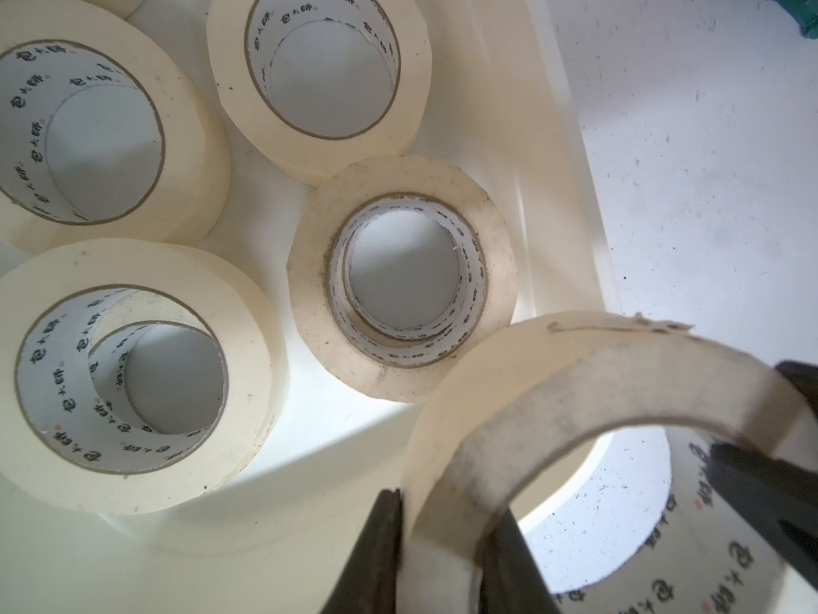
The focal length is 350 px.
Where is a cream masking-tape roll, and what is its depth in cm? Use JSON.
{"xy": [251, 27], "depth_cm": 17.9}
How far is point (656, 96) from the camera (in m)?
0.263
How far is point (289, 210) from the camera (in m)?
0.219
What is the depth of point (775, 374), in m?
0.075
